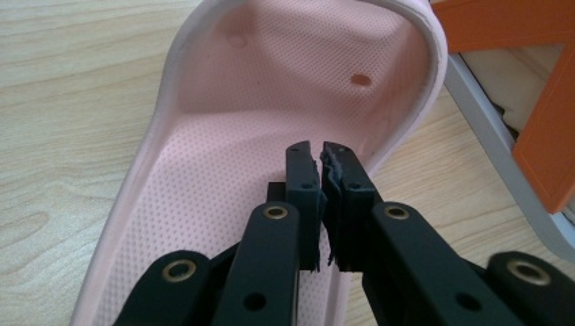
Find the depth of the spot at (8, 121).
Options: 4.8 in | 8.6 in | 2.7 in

4.8 in

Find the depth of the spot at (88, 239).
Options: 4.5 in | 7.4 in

4.5 in

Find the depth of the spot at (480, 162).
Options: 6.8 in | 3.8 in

6.8 in

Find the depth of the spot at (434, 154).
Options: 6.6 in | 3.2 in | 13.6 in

6.6 in

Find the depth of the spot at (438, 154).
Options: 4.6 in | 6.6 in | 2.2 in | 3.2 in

6.6 in

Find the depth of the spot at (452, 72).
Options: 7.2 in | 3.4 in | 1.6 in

7.2 in

